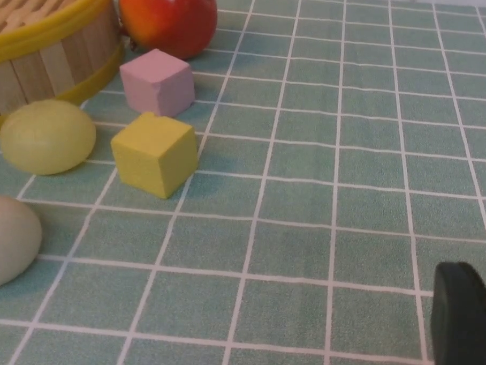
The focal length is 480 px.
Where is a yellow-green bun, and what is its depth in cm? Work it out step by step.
Pixel: (47, 136)
Opposite edges: (34, 102), (61, 172)
Apparent span = √((61 − 34)² + (172 − 102)²) = 75 px
Real span ≈ 4.6 cm
Distance = focal length × real span ÷ apparent span = 480 × 4.6 ÷ 75 = 29.4 cm
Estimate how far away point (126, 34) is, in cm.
39.7
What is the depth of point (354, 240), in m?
0.28
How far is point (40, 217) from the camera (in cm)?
28.3
